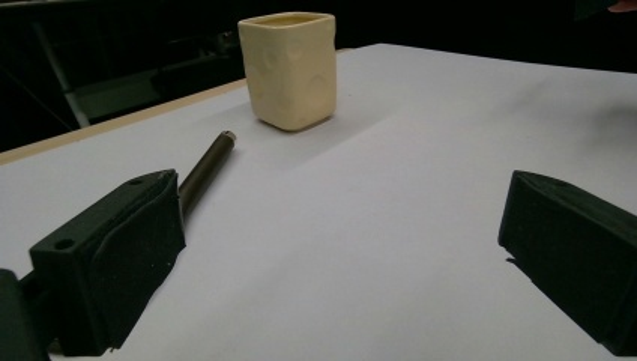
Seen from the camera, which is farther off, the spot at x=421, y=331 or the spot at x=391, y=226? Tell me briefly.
It would be the spot at x=391, y=226.
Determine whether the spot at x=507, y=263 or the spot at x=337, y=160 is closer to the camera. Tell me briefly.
The spot at x=507, y=263, by the look of it.
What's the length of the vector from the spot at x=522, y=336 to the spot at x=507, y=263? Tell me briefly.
Estimated: 4.8 cm.
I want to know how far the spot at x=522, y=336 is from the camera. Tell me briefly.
Close to 15.6 cm.
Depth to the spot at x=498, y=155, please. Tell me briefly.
Around 30.1 cm.
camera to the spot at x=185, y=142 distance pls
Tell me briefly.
It's about 35.0 cm away.
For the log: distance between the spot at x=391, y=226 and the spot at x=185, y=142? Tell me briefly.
Roughly 24.1 cm.
